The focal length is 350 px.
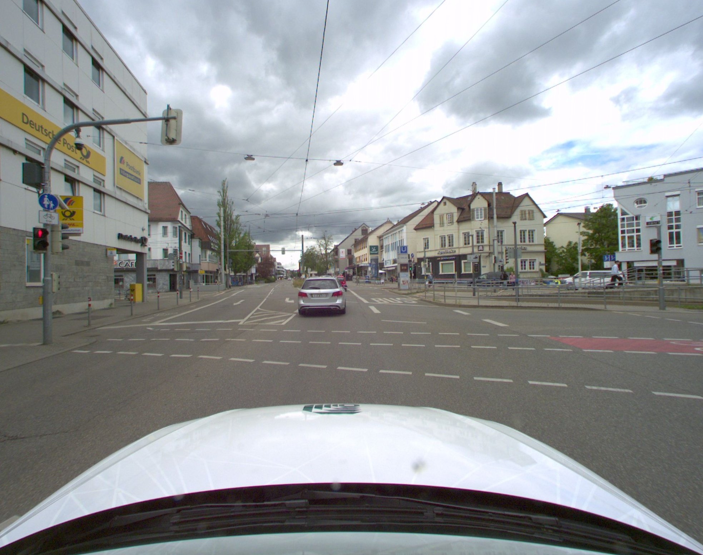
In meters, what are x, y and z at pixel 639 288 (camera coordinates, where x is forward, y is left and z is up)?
(20.16, -15.57, -0.58)

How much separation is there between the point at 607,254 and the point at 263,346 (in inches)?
1822

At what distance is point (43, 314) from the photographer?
13.3 metres

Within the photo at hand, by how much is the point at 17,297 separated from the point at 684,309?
2493cm

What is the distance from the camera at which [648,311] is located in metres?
13.8

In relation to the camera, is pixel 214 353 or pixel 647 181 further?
pixel 647 181

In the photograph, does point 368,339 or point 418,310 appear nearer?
point 368,339

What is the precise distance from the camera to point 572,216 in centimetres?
5565

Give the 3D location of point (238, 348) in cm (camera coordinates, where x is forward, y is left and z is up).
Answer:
(708, 239, -146)

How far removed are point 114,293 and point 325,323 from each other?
50.3ft

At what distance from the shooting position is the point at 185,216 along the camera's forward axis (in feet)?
171

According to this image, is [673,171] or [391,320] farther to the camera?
[673,171]

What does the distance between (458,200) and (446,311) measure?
41820 mm

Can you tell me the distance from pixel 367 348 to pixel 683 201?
4063 centimetres

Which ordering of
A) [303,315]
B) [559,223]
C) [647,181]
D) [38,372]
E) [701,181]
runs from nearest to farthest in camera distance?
[38,372]
[303,315]
[647,181]
[701,181]
[559,223]

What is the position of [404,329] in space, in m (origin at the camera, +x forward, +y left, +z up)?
(9.60, -1.39, -1.40)

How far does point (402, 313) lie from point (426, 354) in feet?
22.8

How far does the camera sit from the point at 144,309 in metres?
17.2

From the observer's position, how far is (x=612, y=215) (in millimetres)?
46964

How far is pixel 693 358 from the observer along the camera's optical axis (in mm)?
6413

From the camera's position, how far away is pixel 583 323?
10811 mm

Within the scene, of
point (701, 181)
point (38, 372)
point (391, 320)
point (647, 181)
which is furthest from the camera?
point (701, 181)

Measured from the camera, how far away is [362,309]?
48.3 feet
